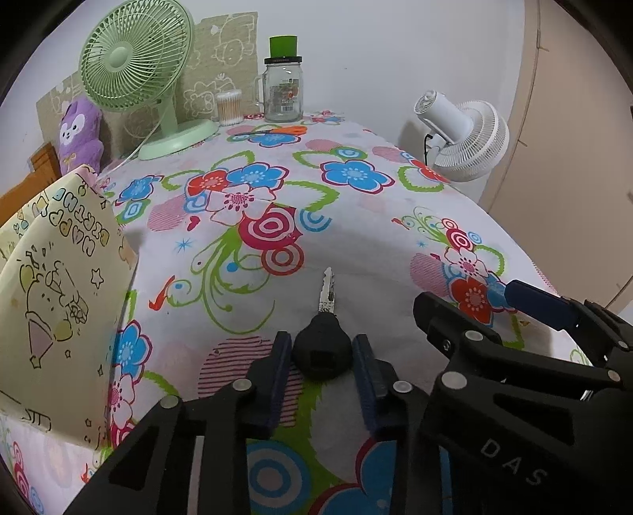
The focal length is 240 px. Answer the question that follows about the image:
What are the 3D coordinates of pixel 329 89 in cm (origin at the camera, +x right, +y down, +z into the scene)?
(2.7, -48.6, 49.3)

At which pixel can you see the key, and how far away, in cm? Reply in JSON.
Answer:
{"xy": [323, 353], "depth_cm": 11.7}

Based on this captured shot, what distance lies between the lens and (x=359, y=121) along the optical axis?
594 millimetres

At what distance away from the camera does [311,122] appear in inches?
16.03

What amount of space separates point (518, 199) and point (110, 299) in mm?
1307

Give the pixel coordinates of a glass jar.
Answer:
(283,95)

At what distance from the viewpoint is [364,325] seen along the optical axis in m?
0.137

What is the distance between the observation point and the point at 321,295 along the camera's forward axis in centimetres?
14.8

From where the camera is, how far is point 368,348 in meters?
0.106

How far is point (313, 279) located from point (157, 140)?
1.441 ft

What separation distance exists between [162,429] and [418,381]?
12.0cm

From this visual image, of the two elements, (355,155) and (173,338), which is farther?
(355,155)

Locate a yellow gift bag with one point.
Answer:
(59, 297)

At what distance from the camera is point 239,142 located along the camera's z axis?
1.090 feet

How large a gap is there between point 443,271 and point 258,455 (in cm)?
16.8

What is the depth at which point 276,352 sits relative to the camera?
0.335ft

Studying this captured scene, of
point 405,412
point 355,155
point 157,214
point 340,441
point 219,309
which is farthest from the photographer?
point 355,155

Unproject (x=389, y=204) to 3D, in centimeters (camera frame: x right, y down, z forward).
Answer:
(6.8, -6.9, 21.8)

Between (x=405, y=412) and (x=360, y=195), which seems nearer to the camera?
(x=405, y=412)

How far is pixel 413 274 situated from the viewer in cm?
16.3
